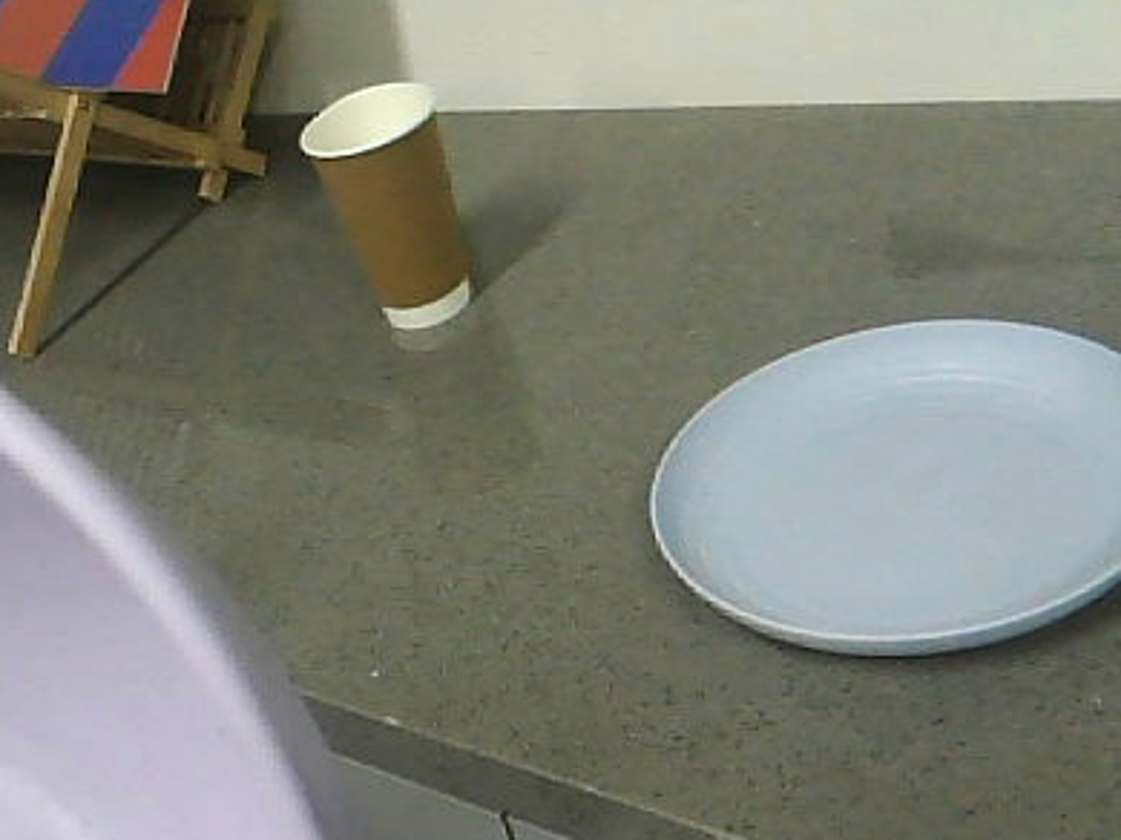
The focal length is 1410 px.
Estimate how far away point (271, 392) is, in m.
0.94
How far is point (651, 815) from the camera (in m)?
0.56
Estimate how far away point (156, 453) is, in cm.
92.7
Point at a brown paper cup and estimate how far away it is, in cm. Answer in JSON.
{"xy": [375, 142], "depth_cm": 91.6}
